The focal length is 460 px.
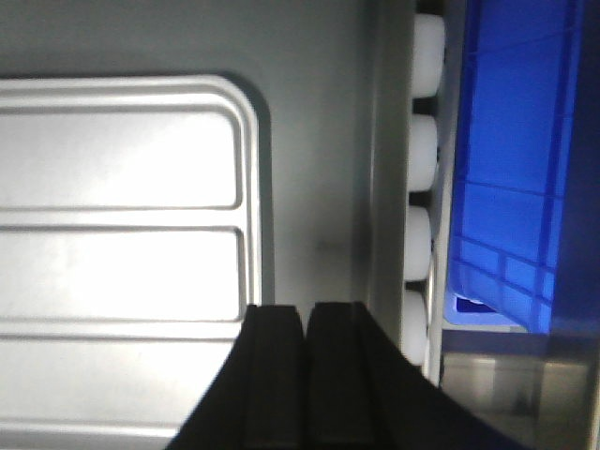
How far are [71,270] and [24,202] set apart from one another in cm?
3.4

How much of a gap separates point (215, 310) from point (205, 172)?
0.058m

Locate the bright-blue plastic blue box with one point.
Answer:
(511, 187)

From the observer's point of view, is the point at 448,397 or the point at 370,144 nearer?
the point at 448,397

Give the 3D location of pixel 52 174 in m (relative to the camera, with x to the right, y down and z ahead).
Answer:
(-0.101, -0.014, 0.191)

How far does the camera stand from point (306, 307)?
196 mm

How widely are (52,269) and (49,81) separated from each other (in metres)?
0.077

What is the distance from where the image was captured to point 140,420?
0.204m

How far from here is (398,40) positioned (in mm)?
167

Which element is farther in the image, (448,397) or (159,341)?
(159,341)

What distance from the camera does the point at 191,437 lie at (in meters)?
0.069

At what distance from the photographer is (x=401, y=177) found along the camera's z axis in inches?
6.66

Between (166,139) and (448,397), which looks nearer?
(448,397)

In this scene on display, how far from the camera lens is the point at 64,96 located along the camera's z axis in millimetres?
186

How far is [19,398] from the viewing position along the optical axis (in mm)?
208

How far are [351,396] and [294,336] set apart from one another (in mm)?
19

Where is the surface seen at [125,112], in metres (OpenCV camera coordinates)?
(-0.069, -0.038, 0.185)

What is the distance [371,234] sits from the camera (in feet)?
0.621
